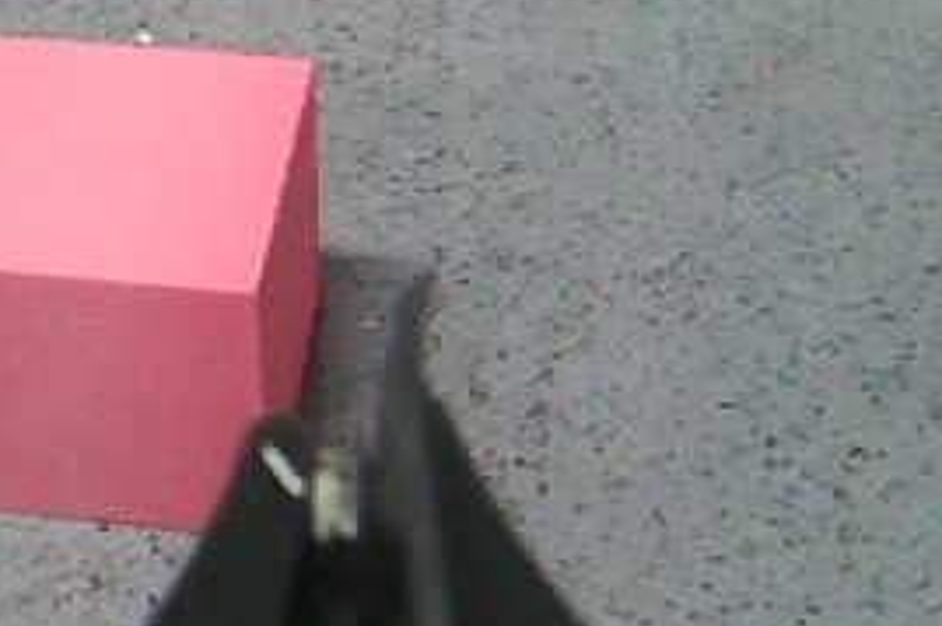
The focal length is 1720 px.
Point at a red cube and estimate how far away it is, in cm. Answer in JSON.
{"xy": [99, 250], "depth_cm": 27.0}
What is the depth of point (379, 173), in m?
0.375
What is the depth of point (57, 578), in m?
0.293
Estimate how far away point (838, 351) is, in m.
0.331
